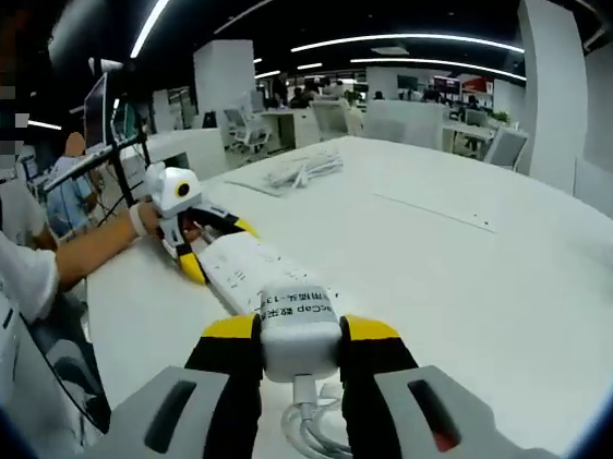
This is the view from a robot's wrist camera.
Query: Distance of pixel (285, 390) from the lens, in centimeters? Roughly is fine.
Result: About 17 cm from the camera.
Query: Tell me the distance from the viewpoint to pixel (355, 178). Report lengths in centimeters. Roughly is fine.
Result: Close to 59 cm.
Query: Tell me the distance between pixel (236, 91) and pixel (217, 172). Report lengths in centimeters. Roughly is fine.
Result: Around 323 cm.
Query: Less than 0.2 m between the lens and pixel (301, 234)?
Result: no
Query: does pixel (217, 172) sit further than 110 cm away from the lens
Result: yes
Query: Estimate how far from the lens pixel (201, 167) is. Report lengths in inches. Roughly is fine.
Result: Depth: 79 in.
